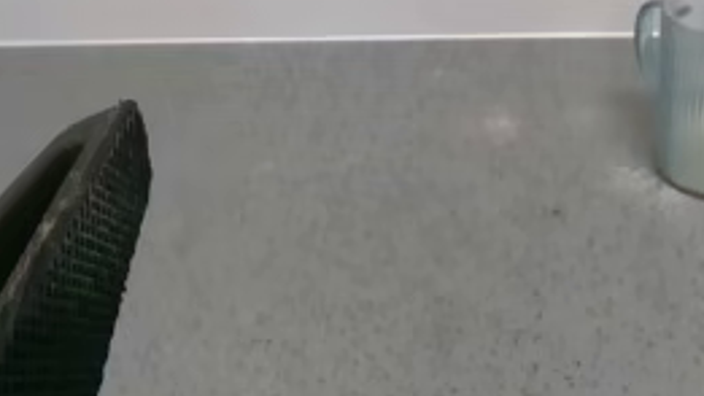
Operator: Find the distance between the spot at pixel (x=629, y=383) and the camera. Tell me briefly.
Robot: It's roughly 0.398 m from the lens.
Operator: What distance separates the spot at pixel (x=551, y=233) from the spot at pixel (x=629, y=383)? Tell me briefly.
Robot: approx 0.117 m
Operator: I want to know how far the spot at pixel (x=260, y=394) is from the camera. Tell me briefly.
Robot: It's roughly 0.418 m from the lens.
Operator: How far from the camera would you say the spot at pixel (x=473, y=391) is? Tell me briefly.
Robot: 0.405 m from the camera.
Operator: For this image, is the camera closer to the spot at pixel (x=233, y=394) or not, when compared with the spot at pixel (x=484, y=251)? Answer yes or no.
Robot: Yes
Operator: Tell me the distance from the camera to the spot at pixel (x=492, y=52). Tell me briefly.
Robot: 0.686 m or so.
